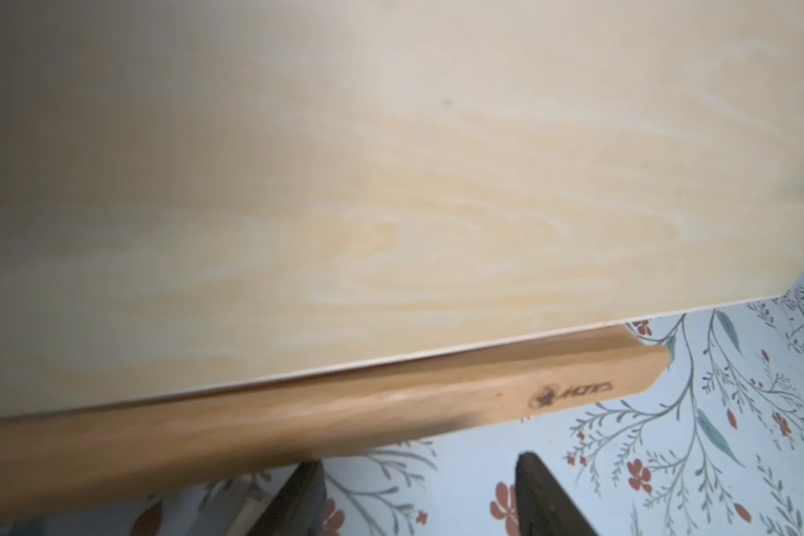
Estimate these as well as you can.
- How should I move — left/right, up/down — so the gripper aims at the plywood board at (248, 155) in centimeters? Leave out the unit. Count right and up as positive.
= (-3, 8)
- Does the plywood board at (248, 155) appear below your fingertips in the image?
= no
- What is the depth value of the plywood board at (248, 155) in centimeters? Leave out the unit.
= 6
